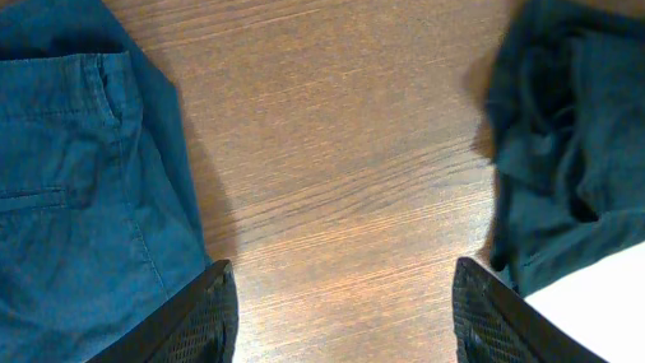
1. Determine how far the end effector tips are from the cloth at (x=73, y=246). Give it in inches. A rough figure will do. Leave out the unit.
11
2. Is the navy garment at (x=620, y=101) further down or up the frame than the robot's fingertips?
up
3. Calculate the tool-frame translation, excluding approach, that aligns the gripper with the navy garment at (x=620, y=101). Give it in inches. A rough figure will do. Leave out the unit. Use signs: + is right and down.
[8, 2]
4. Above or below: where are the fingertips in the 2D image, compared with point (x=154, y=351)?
above
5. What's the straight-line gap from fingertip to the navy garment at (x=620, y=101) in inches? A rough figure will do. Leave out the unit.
13
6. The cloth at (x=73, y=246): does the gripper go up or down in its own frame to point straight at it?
down
